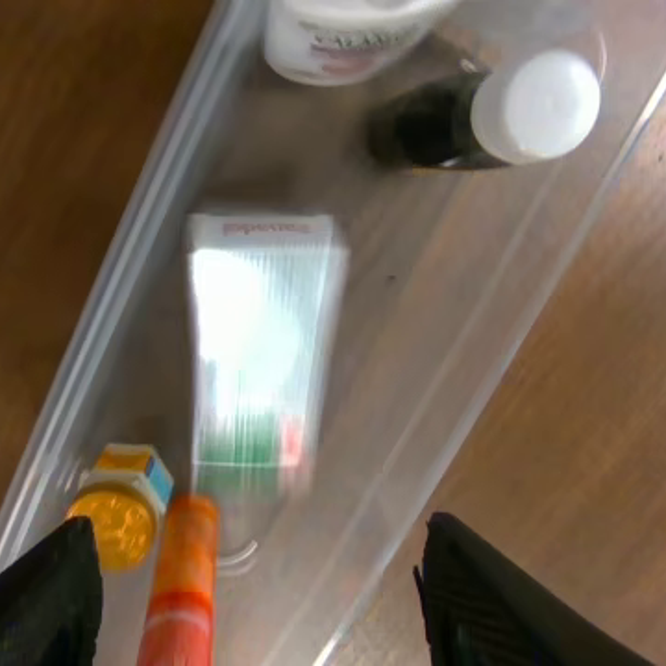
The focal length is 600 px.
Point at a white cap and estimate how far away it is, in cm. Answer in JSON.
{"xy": [537, 100], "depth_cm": 16.6}
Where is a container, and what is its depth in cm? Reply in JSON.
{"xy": [463, 239], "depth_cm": 29.1}
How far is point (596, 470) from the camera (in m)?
0.323
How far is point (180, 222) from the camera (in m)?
0.285
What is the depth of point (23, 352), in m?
0.298
